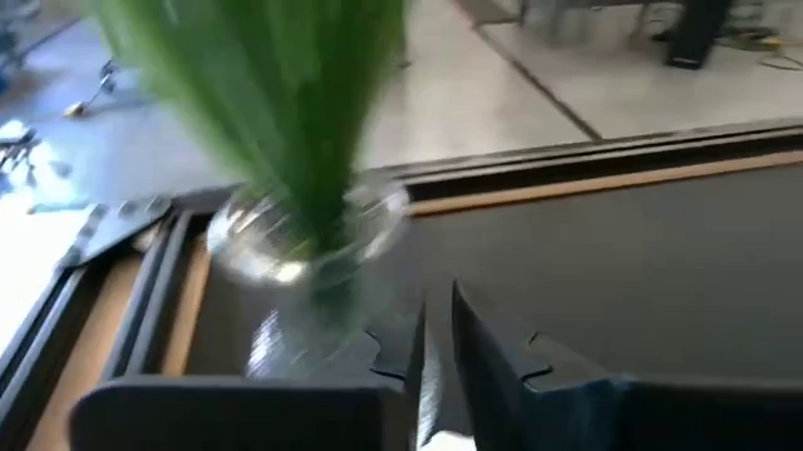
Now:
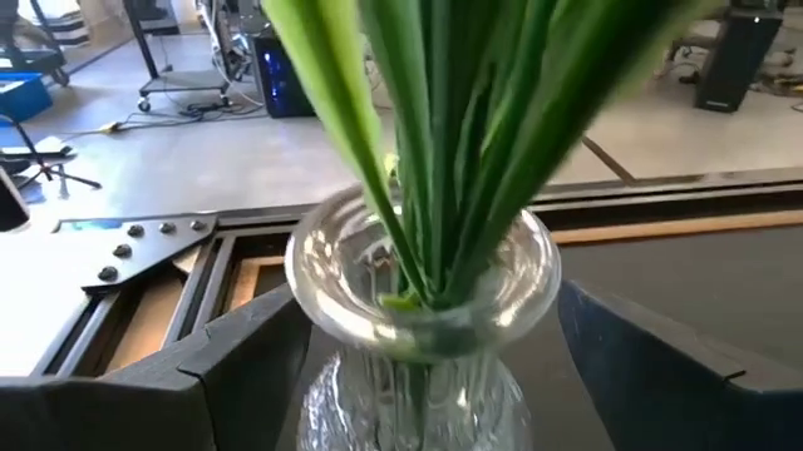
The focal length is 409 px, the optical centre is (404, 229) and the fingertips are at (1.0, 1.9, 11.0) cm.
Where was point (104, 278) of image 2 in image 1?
[70, 257]
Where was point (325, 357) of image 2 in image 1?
[269, 312]
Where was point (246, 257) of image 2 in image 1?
[202, 230]
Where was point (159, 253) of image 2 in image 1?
[120, 231]
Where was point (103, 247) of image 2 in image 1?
[68, 229]
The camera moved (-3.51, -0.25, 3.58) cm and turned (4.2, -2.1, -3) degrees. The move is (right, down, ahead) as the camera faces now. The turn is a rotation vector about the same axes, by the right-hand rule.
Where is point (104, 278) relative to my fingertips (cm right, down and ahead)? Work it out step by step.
Same point in image 1: (70, 257)
Lens distortion: small, but the point shifts too little to triangulate reliably
Estimated depth ≈ 23.1 cm
Right of the camera ≈ -17.2 cm
Down from the camera ≈ 2.8 cm
Offset = (right, down, depth) − fingertips = (-17.2, 2.8, 23.1) − (1.0, 1.9, 11.0) = (-18.2, 0.9, 12.1) cm
Between the fingers? no
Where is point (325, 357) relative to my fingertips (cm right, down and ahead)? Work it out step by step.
Same point in image 1: (269, 312)
Lens distortion: small
Without the rotation = (269, 312) rotated by (-4.2, 2.1, 3) degrees = (278, 336)
Parallax in x = 278 − 325 = -47 px
Pixels from centre = 278 − 404 = -126 px
Depth = (focal length × move right − pixels from centre × move ahead) ÷ parallax = (409 × (-3.51) − (-126) × 3.58) ÷ (-47) = (-1435.59 − (-451.08)) ÷ (-47) = -984.51 ÷ (-47) = 20.9 cm
Right of the camera = (x − centre x) × depth ÷ focal length = (325 − 404) × 20.9 ÷ 409 = -4.0 cm
Down from the camera = (y − centre y) × depth ÷ focal length = (357 − 229) × 20.9 ÷ 409 = 6.5 cm
Offset = (right, down, depth) − fingertips = (-4.0, 6.5, 20.9) − (1.0, 1.9, 11.0) = (-5.0, 4.6, 9.9) cm
Between the fingers? no
